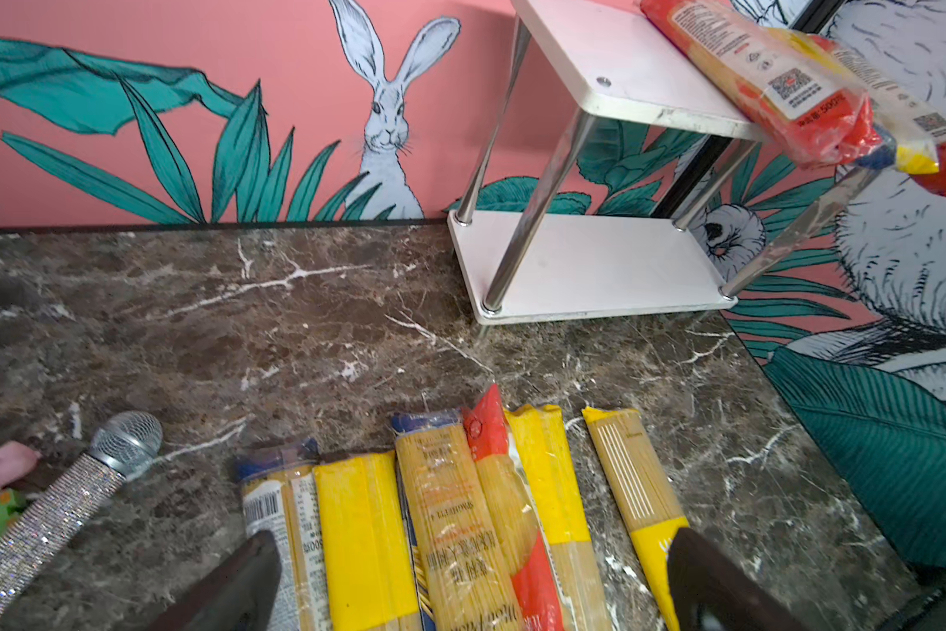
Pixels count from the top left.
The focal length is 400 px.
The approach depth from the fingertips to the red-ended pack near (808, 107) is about 30cm.
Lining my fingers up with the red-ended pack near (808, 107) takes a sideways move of 28cm right.
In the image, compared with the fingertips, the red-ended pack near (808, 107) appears higher.
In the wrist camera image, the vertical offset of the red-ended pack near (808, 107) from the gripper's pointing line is 9cm up.
